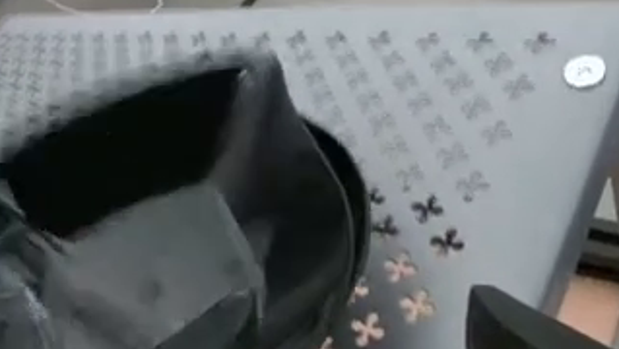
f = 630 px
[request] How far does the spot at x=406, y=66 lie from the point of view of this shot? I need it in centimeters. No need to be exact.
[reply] Somewhere near 18 centimeters.
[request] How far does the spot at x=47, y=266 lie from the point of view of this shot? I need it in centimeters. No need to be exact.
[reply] Somewhere near 13 centimeters.
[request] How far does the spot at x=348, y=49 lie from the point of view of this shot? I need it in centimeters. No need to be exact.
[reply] Somewhere near 20 centimeters.
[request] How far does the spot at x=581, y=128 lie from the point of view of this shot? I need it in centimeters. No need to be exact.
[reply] Somewhere near 14 centimeters.
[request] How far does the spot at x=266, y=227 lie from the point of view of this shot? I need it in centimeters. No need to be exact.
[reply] Somewhere near 12 centimeters.
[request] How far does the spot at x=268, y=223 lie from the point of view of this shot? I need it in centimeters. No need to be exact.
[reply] Somewhere near 12 centimeters.
